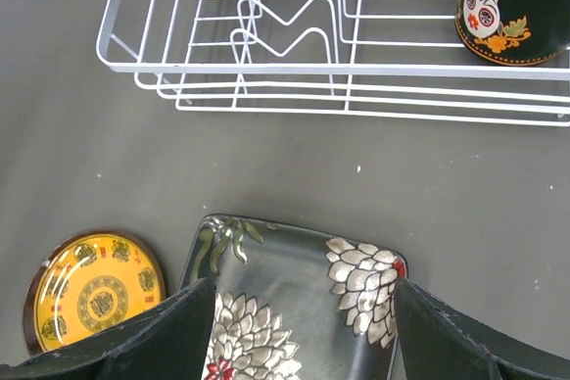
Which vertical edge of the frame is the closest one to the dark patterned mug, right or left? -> Right
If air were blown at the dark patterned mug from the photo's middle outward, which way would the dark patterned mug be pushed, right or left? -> Right
